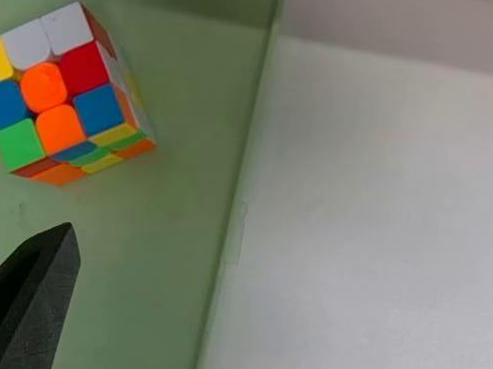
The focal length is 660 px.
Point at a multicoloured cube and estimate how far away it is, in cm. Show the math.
Location: (50, 78)
Edges: (28, 22), (88, 174)
Span in the image = √((88 - 28)² + (174 - 22)²) = 163 px
Real span ≈ 7.0 cm
Depth = focal length · real span / span in the image = 660 · 7.0 / 163 = 28.3 cm
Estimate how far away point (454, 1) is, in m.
0.317
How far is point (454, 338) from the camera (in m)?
0.319
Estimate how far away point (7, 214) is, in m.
0.330
